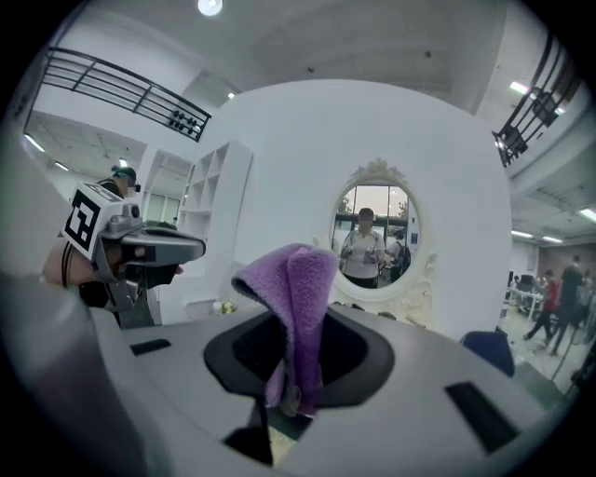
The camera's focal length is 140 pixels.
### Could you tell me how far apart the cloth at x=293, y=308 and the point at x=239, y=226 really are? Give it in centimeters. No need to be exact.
119

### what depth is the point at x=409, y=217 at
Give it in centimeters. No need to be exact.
57

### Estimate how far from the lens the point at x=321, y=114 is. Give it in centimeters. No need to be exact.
90

